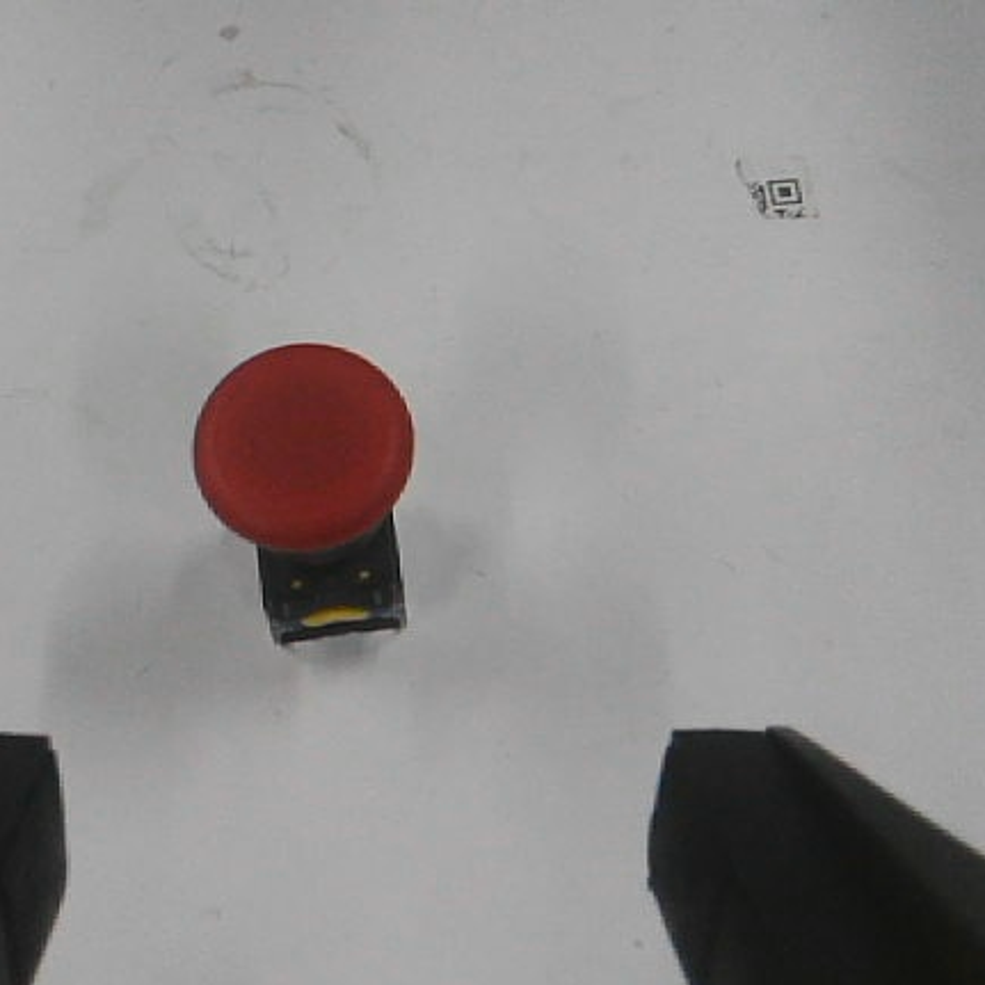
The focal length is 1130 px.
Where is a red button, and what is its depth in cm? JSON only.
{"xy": [305, 433], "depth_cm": 19.1}
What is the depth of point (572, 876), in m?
0.240
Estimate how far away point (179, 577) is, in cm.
26.2
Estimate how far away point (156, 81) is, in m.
0.309
